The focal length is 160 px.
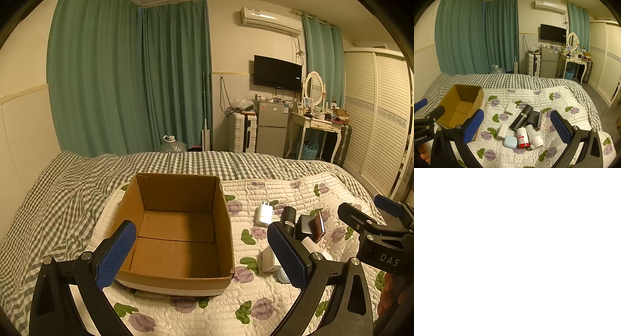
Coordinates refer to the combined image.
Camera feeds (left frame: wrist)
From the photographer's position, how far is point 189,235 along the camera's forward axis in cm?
32.8

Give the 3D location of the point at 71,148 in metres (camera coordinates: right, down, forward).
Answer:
(-0.866, -0.197, 0.797)

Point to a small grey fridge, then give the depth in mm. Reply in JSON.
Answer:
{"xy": [272, 128], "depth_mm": 1698}

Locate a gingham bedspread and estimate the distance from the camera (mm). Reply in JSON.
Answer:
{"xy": [65, 196], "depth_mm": 362}

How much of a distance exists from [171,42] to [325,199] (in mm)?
2314

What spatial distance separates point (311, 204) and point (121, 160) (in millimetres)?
723

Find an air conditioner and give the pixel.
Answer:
[271,20]

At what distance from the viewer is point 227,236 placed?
0.228 m

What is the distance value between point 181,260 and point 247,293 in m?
0.142

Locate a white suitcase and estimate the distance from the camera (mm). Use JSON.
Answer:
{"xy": [242, 132], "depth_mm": 1719}

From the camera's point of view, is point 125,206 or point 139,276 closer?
point 139,276

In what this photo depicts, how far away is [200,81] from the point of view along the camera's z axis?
1.859 metres

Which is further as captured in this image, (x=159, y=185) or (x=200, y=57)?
(x=200, y=57)

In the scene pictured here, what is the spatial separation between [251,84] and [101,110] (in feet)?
5.814

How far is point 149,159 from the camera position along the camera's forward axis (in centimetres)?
57.4

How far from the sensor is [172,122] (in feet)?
7.064

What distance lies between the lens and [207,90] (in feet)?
6.243

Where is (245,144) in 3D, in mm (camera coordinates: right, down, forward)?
(521, -391, 1800)

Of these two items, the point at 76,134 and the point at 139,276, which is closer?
the point at 139,276

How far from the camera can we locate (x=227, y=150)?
7.465 ft

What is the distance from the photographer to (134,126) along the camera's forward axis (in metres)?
1.672

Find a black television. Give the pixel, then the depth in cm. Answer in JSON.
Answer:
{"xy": [277, 73], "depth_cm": 158.3}
